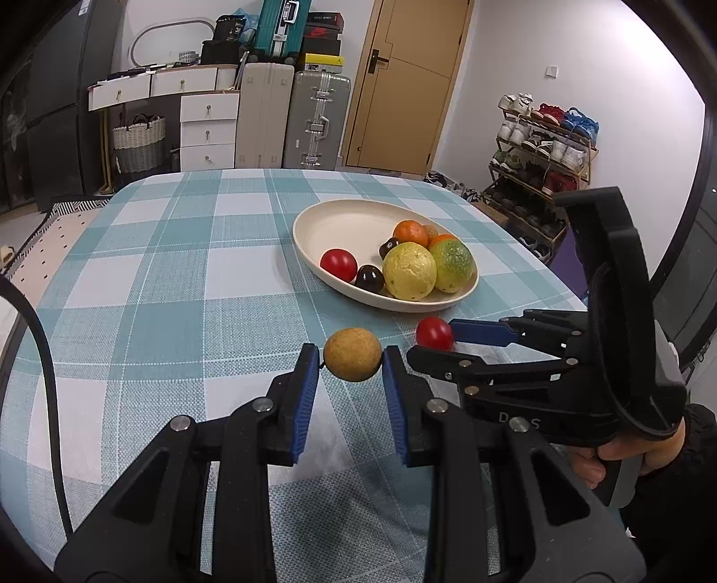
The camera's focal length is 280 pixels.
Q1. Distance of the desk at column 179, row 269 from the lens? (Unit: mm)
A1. 221 mm.

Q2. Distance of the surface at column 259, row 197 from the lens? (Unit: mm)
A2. 366 mm.

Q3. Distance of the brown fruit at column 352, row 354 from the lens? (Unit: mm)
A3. 113 mm.

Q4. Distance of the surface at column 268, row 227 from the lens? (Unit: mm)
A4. 306 mm.

